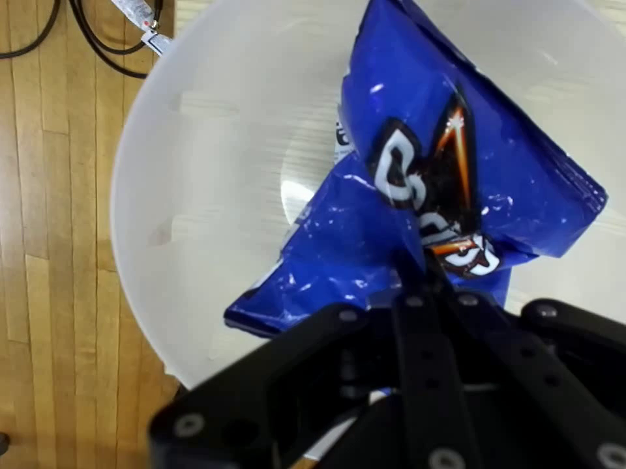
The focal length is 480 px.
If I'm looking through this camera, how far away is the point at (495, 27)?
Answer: 21.9 centimetres.
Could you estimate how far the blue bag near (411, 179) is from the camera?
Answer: 14.0 centimetres.
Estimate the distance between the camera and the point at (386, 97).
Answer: 13.5 centimetres.
